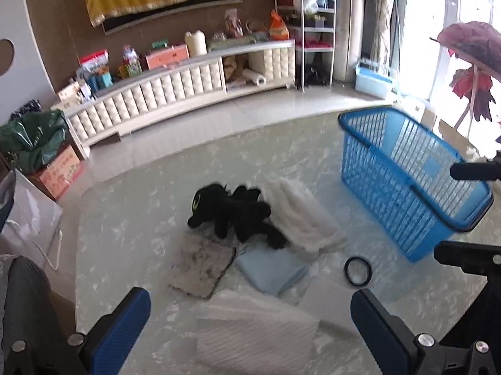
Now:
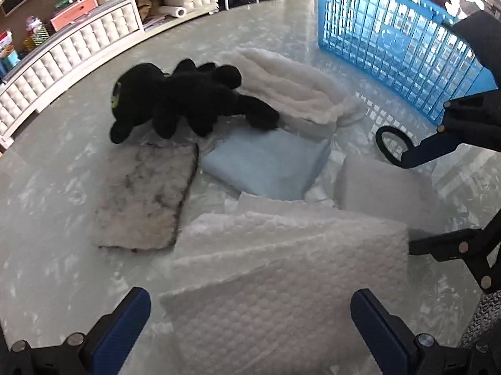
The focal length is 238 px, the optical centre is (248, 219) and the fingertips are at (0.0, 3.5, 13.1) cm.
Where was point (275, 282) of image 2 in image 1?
[246, 327]
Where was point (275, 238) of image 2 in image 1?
[252, 309]
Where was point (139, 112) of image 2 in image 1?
[208, 217]
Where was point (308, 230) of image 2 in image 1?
[268, 310]
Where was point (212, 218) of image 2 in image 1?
[228, 292]
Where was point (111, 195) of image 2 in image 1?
[182, 260]
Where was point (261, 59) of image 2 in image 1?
[290, 194]
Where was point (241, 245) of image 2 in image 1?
[236, 307]
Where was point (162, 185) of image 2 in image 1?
[212, 265]
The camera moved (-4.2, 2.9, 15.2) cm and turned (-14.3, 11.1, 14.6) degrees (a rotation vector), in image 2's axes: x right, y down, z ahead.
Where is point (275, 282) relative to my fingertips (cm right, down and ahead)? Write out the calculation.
In image 1: (246, 327)
Lens distortion: small
Without the rotation = (246, 327) rotated by (14.3, -11.1, -14.6) degrees = (220, 265)
Shift in x = 220 − 275 = -55 px
Pixels from centre = 220 − 248 = -28 px
Depth = (focal length × move right − pixels from centre × move ahead) / shift = (238 × (-4.2) − (-28) × 15.2) / (-55) = (-999.6 − (-425.6)) / (-55) = -574 / (-55) = 10.4 cm
Right of the camera = (x − centre x) × depth / focal length = (275 − 248) × 10.4 / 238 = 1.2 cm
Down from the camera = (y − centre y) × depth / focal length = (282 − 219) × 10.4 / 238 = 2.8 cm
Offset = (right, down, depth) − fingertips = (1.2, 2.8, 10.4) − (0.0, 3.5, 13.1) = (1.2, -0.7, -2.7) cm
Would closing now pinch that exact spot? maybe
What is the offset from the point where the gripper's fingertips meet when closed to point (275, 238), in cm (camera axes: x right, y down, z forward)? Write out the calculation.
In image 1: (252, 309)
Lens distortion: small
Without the rotation = (252, 309) rotated by (14.3, -11.1, -14.6) degrees = (221, 249)
Shift in x = 221 − 275 = -54 px
Pixels from centre = 221 − 248 = -27 px
Depth = (focal length × move right − pixels from centre × move ahead) / shift = (238 × (-4.2) − (-27) × 15.2) / (-54) = (-999.6 − (-410.4)) / (-54) = -589.2 / (-54) = 10.9 cm
Right of the camera = (x − centre x) × depth / focal length = (275 − 248) × 10.9 / 238 = 1.2 cm
Down from the camera = (y − centre y) × depth / focal length = (238 − 219) × 10.9 / 238 = 0.9 cm
Offset = (right, down, depth) − fingertips = (1.2, 0.9, 10.9) − (0.0, 3.5, 13.1) = (1.2, -2.6, -2.2) cm
Would closing now pinch that exact spot? no
